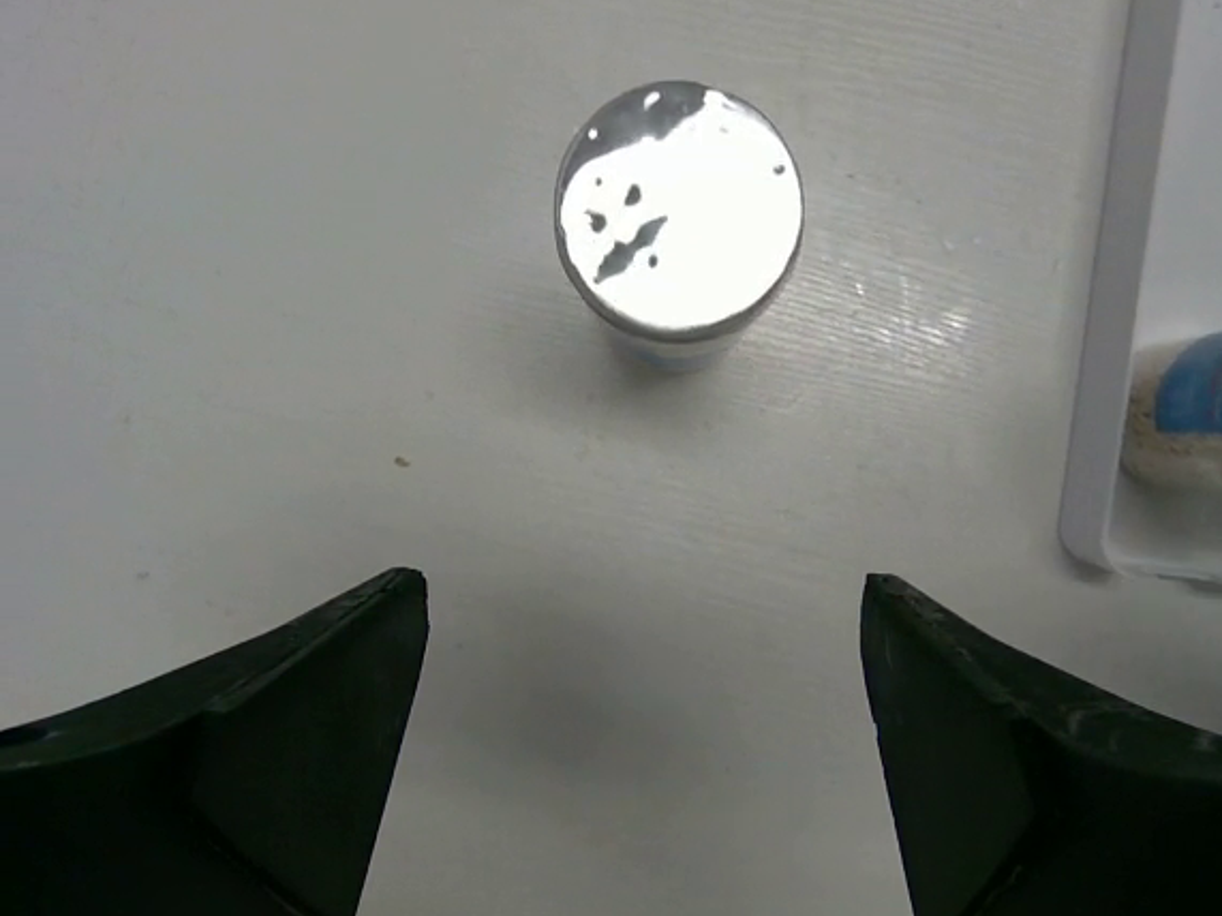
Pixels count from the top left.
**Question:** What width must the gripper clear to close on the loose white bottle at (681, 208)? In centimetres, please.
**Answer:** It's about 6 cm across.

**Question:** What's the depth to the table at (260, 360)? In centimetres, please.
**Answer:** Close to 34 cm.

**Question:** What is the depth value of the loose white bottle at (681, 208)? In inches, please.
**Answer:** That's 8 in.

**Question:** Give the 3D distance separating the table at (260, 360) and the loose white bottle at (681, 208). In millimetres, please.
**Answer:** The distance is about 227 mm.

